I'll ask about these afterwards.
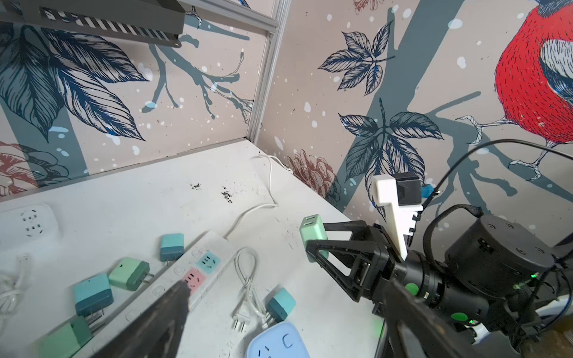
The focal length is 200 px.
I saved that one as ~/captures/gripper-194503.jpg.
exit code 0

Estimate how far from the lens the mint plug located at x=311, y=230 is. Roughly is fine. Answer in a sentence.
Relative to the camera, the mint plug located at x=311, y=230 sits at a depth of 25 centimeters.
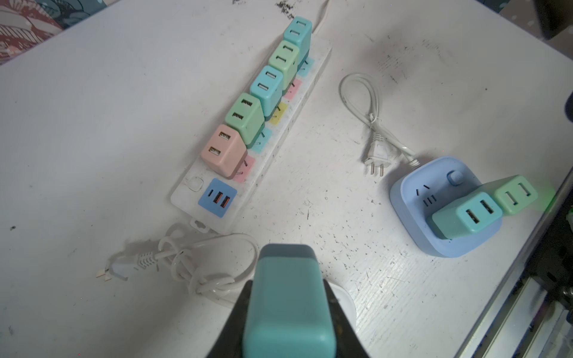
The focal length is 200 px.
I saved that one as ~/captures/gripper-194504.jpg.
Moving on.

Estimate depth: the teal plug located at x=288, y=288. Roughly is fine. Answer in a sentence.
As far as I can tell, the teal plug located at x=288, y=288 is 7 centimeters from the camera.
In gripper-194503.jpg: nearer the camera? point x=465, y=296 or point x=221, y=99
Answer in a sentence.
Checking point x=465, y=296 against point x=221, y=99, the one with less depth is point x=465, y=296.
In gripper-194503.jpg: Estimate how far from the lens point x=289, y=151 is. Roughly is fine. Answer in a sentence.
Seen from the camera, point x=289, y=151 lies at a depth of 84 centimeters.
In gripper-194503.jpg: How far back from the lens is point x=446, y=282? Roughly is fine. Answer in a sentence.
Seen from the camera, point x=446, y=282 lies at a depth of 23 centimeters.
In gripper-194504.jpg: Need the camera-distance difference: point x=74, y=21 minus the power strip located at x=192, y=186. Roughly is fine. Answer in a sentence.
Relative to the camera, point x=74, y=21 is deeper than the power strip located at x=192, y=186 by 14 centimeters.
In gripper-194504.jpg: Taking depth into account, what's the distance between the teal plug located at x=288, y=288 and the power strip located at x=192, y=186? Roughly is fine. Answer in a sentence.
The distance separating the teal plug located at x=288, y=288 and the power strip located at x=192, y=186 is roughly 20 centimeters.
